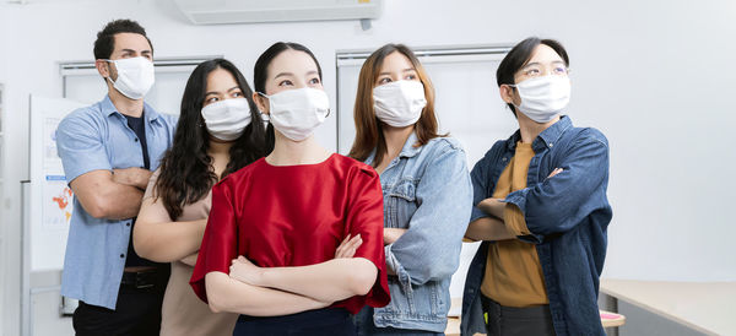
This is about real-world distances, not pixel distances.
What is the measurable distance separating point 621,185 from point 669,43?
1176 millimetres

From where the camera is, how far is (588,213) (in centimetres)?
146

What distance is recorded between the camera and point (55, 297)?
13.4 feet

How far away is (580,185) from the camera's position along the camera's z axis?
4.77ft

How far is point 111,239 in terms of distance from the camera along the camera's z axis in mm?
1725

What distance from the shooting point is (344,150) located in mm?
3984

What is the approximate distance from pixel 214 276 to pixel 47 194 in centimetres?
279

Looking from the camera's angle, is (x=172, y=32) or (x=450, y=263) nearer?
(x=450, y=263)

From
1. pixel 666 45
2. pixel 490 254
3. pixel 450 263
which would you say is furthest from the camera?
pixel 666 45

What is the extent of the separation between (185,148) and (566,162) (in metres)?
1.24

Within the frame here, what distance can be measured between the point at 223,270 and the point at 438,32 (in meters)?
3.22

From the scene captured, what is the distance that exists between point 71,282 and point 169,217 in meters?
0.57

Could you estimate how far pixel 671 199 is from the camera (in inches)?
146

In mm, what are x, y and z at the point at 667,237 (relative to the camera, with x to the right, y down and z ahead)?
(2351, 543, 3717)

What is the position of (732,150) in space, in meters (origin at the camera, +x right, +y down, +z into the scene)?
(2.82, -0.14, 3.67)

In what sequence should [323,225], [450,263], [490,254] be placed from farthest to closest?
[490,254], [450,263], [323,225]

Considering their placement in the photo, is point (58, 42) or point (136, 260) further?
point (58, 42)

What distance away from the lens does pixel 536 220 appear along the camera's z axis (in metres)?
1.43

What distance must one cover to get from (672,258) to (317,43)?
10.8ft

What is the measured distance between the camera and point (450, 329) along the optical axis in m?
2.33

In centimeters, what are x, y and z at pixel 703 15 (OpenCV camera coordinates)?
(262, -119, 370)

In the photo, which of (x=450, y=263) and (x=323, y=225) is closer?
(x=323, y=225)

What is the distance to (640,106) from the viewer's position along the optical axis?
374 cm
